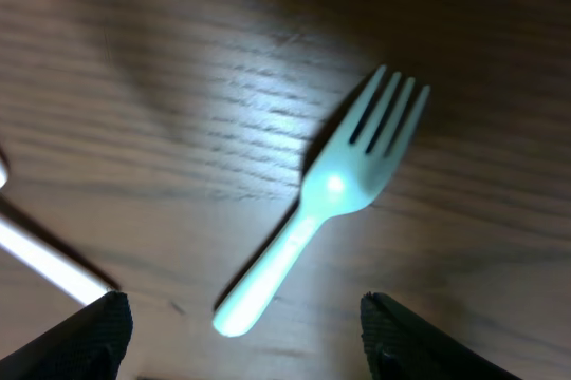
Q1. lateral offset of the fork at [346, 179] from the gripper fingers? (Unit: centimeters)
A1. right: 3.4 cm

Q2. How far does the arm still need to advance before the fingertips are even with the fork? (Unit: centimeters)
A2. 2.9 cm

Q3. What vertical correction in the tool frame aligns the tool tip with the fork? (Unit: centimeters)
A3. up: 2.7 cm

